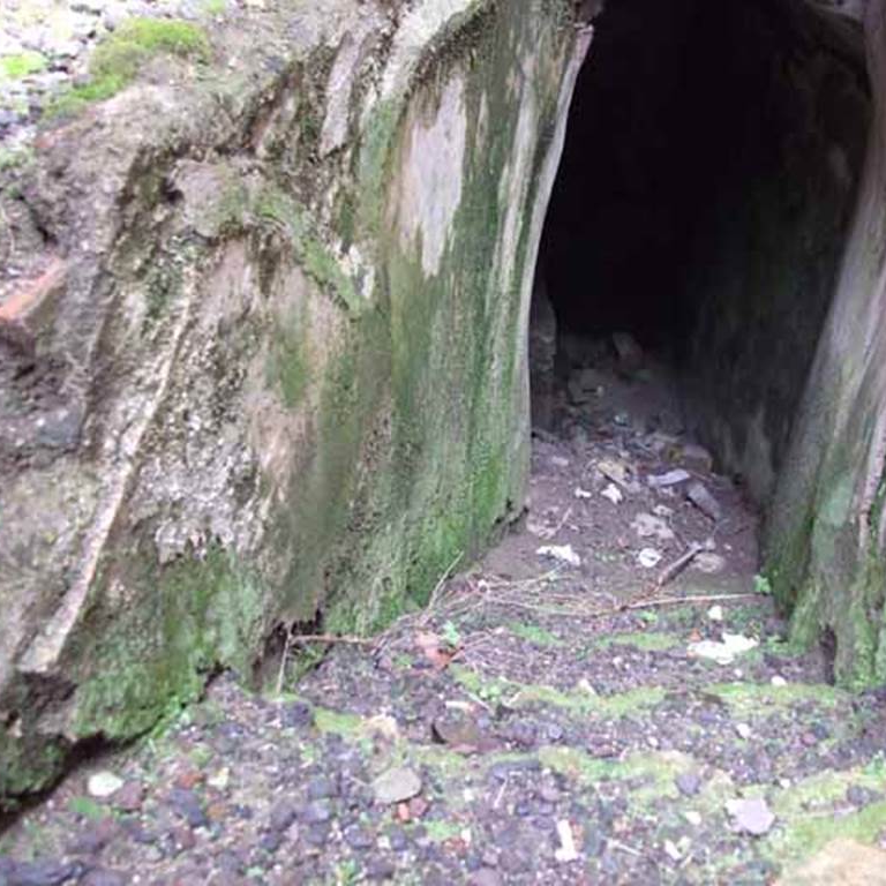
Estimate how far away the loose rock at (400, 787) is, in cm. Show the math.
Edges: (371, 785), (422, 785)
Real size ≈ 10.8 cm
Apparent size = 422 − 371 = 51 px
Focal length ≈ 1020 px
Depth = focal length × real size / apparent size = 1020 × 10.8 / 51 = 216.0 cm
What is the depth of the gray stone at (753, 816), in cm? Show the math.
Edges: (728, 815), (774, 815)
Real size ≈ 9.8 cm
Apparent size = 774 − 728 = 46 px
Depth = focal length × real size / apparent size = 1020 × 9.8 / 46 = 217.3 cm
